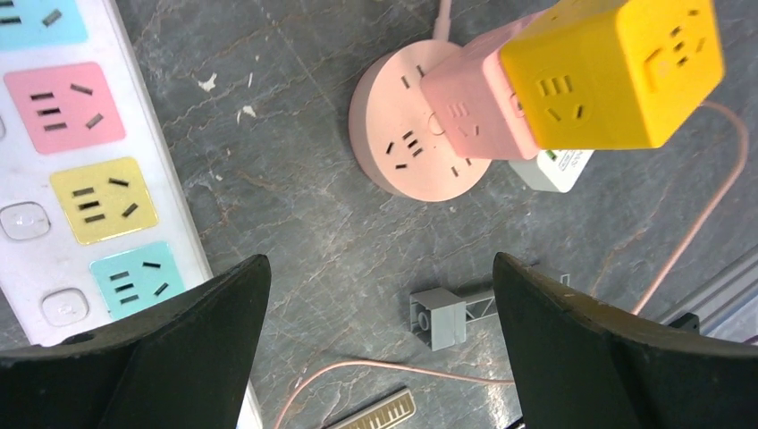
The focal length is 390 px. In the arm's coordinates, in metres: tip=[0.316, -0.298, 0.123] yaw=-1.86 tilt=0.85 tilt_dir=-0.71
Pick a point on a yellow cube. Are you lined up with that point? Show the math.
Yellow cube: pixel (614, 62)
Where the gripper would land if it went straight down: (309, 226)
Gap right in the picture ≈ 0.081 m
Gap up in the picture ≈ 0.075 m
Picture right, in the arm's axes = (cos(yaw), sin(yaw)) = (cos(-1.86), sin(-1.86)) = (-0.285, -0.958)
Picture up, in the arm's axes = (-sin(yaw), cos(yaw)) = (0.958, -0.285)
Move = gap right × picture right + gap up × picture up = 0.081 × (-0.285, -0.958) + 0.075 × (0.958, -0.285) = (0.049, -0.099) m
Target = tip + move = (0.316, -0.298) + (0.049, -0.099) = (0.365, -0.397) m
Distance to move = √(0.049² + (-0.099)²) = 0.110 m
Lined up (within 0.02 m)? 0.110 ≥ 0.02, so no
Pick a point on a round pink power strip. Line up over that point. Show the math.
Round pink power strip: pixel (408, 161)
Where the gripper would land if it went straight down: (309, 226)
Gap right in the picture ≈ 0.056 m
Gap up in the picture ≈ 0.041 m
Picture right, in the arm's axes = (cos(yaw), sin(yaw)) = (cos(-1.86), sin(-1.86)) = (-0.285, -0.958)
Picture up, in the arm's axes = (-sin(yaw), cos(yaw)) = (0.958, -0.285)
Move = gap right × picture right + gap up × picture up = 0.056 × (-0.285, -0.958) + 0.041 × (0.958, -0.285) = (0.023, -0.065) m
Target = tip + move = (0.316, -0.298) + (0.023, -0.065) = (0.339, -0.363) m
Distance to move = √(0.023² + (-0.065)²) = 0.069 m
Lined up to begin with (within 0.02 m)? 0.069 ≥ 0.02, so no
